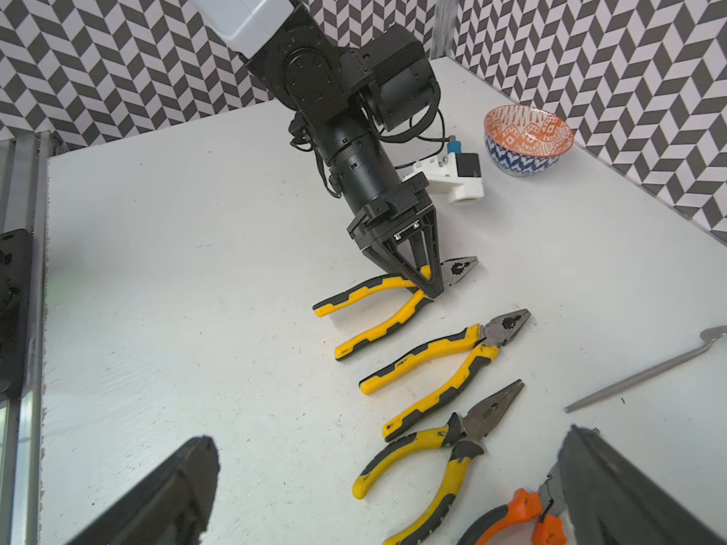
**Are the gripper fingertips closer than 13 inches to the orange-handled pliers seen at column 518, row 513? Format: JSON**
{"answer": true}

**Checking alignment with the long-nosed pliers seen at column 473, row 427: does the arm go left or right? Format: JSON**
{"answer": "right"}

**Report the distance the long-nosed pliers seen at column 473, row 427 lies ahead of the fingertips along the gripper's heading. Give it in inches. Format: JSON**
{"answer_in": 5.1}

